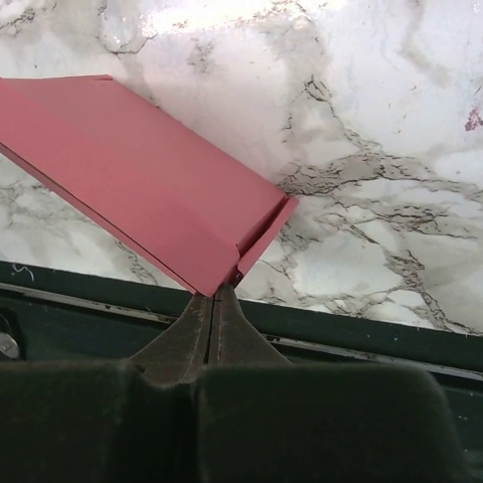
The pink paper box at pixel x=166, y=191, left of the hand or right of it?

For the pink paper box at pixel x=166, y=191, it's left.

